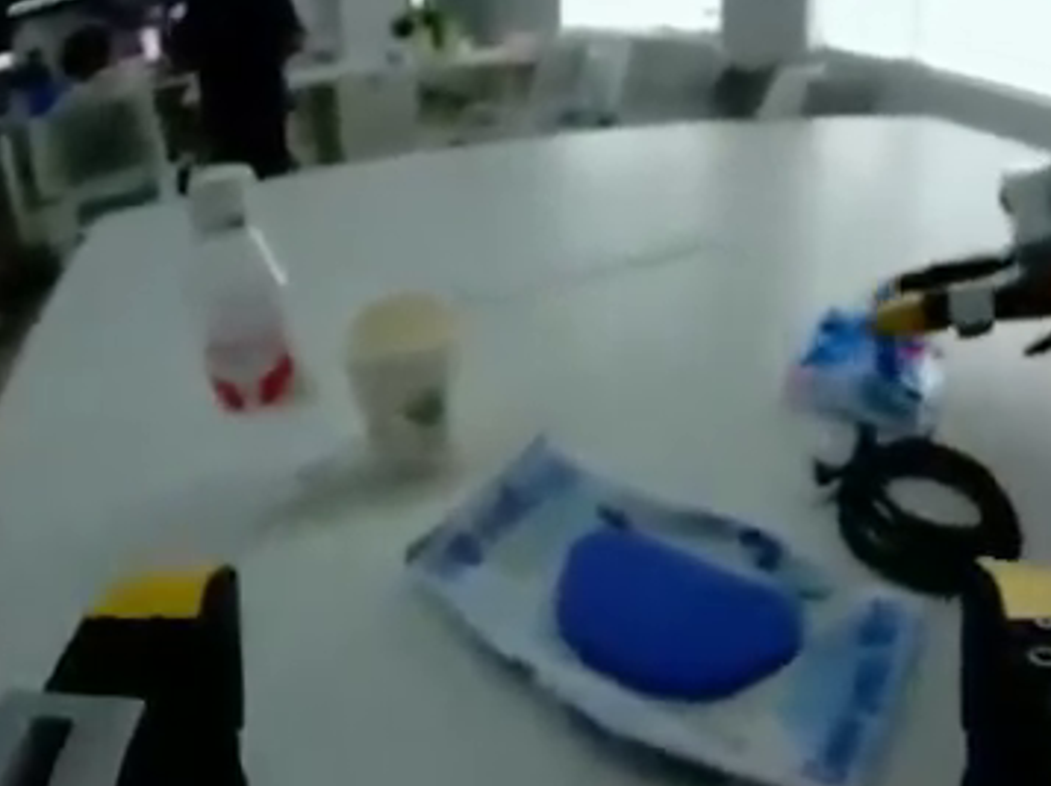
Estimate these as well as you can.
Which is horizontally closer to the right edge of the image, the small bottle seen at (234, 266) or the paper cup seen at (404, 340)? the paper cup
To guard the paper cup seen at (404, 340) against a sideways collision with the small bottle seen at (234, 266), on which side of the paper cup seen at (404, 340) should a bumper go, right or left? left
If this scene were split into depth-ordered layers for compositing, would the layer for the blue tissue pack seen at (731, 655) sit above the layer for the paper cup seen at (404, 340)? yes
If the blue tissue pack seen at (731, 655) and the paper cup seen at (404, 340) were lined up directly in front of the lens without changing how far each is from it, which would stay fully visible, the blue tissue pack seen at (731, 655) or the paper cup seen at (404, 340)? the blue tissue pack
